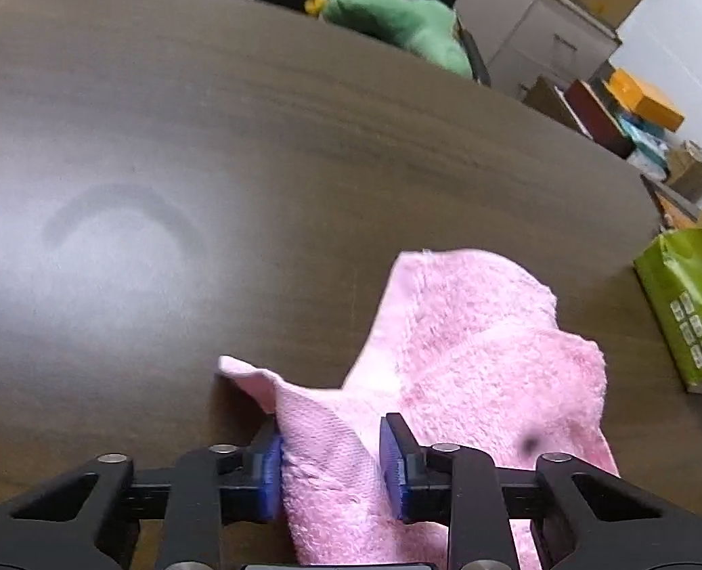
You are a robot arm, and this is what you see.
- The towel @ (476, 363) vs the point at (390, 37), which is nearer the lens?
= towel @ (476, 363)
- Please tell me the depth of the point at (661, 33) as seen from the camera. Answer in millimetres.
= 1366
- Camera distance of the point at (388, 210)? Answer in millimetres.
= 297
- Report the depth value at the point at (145, 424). Answer in millimetres.
= 164
- Kindly provide the distance between the point at (145, 424) and the towel @ (476, 363). Answer in millimetres.
= 133
